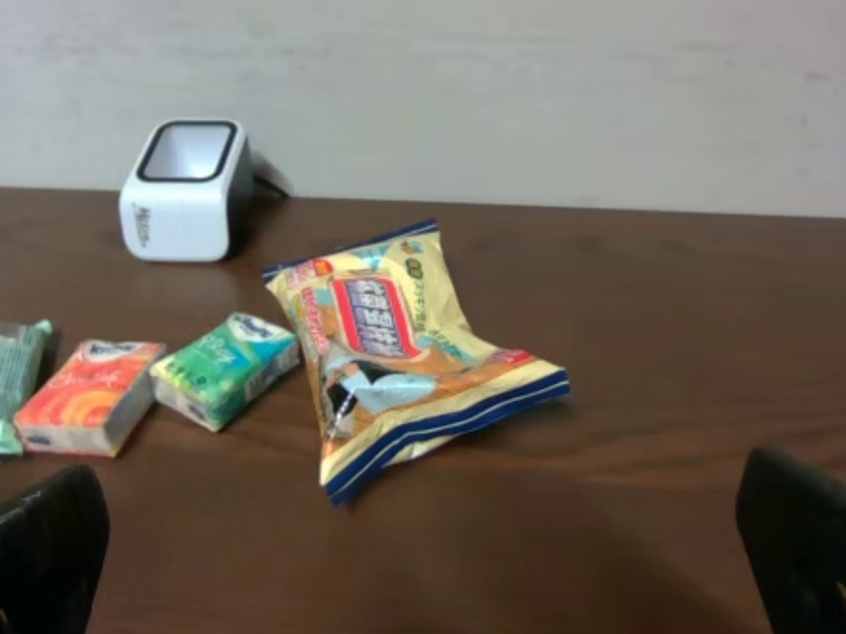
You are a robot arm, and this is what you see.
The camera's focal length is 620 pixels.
**To set a cup down as far from the orange box @ (x=79, y=417) as possible, which side of the image should it go on, left or right? Format: JSON**
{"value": "right"}

**For someone looking through this camera's viewfinder, is the orange box @ (x=79, y=417) on their right or left? Format: JSON**
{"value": "left"}

